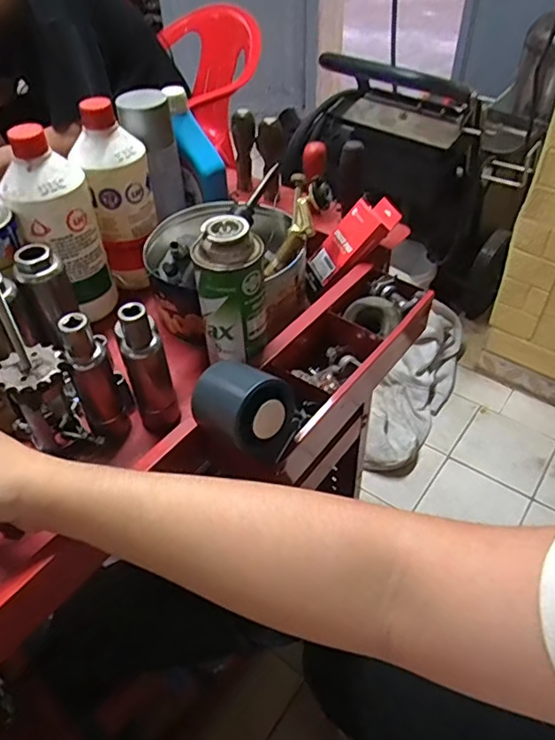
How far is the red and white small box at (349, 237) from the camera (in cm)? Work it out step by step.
Opposite edges: (387, 199), (311, 283)
Actual size ~ 13.8 cm
Size in the image = sqrt((387 - 311)**2 + (283 - 199)**2) = 113 px
Focal length ~ 550 px
Depth = focal length * actual size / size in the image = 550 * 13.8 / 113 = 67.2 cm
